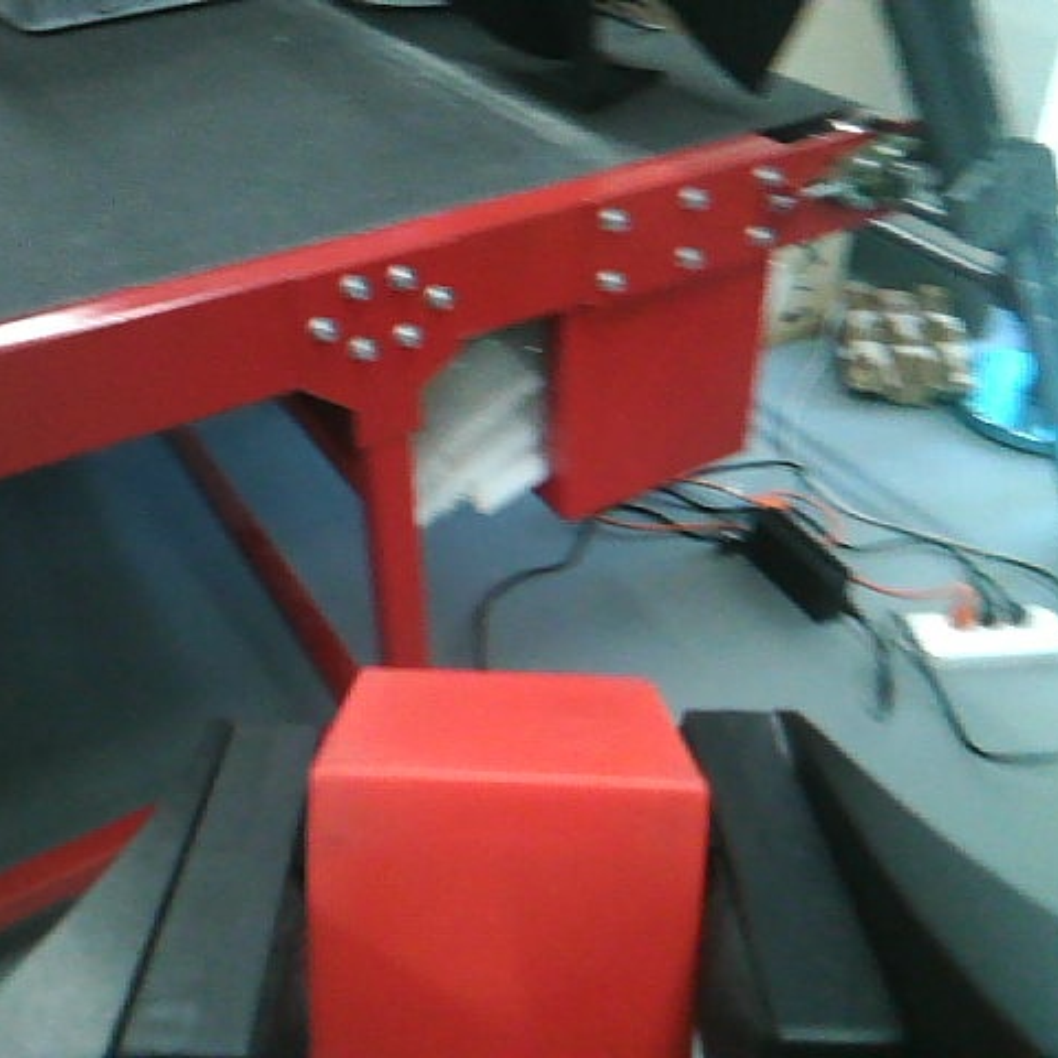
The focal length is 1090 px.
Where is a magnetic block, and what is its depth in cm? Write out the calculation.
Pixel: (501, 882)
Opposite edges: (306, 862), (705, 869)
Span in the image = √((705 - 306)² + (869 - 862)²) = 399 px
Physical span ≈ 3.5 cm
Distance from the camera = focal length · physical span / span in the image = 1090 · 3.5 / 399 = 9.6 cm
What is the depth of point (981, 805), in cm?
131.4
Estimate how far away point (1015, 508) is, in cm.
179.7
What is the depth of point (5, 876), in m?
1.20
